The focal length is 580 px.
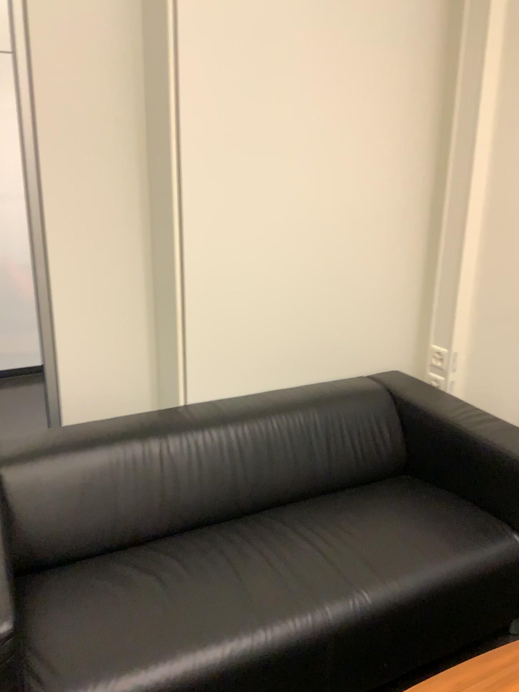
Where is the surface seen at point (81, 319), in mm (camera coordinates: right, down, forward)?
(-637, -70, 2072)

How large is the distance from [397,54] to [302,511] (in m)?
1.66

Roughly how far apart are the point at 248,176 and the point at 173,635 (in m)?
1.40

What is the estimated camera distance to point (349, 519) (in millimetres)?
1879

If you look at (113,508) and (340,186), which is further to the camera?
(340,186)

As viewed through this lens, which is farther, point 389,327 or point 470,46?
point 389,327

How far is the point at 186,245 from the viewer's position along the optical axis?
192cm

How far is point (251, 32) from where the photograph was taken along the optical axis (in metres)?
1.84

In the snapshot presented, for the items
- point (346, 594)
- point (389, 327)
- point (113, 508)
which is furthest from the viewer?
point (389, 327)

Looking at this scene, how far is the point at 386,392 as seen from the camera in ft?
7.43

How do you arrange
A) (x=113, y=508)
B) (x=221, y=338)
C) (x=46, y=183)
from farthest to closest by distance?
(x=221, y=338) → (x=46, y=183) → (x=113, y=508)

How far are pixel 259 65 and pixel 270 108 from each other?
14 centimetres

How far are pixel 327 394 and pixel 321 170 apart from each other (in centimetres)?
82

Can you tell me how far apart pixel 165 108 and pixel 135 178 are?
26cm

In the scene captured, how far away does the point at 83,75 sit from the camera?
6.13 feet

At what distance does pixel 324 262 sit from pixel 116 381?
0.91 meters

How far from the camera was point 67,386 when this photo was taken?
211cm

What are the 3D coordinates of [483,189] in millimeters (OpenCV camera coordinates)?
(813, -538, 2080)

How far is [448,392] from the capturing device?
2.31m

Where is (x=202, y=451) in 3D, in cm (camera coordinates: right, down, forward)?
(-18, 36, 185)

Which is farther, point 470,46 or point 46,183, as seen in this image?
point 470,46

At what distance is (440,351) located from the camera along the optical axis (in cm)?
231

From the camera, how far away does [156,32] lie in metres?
1.91
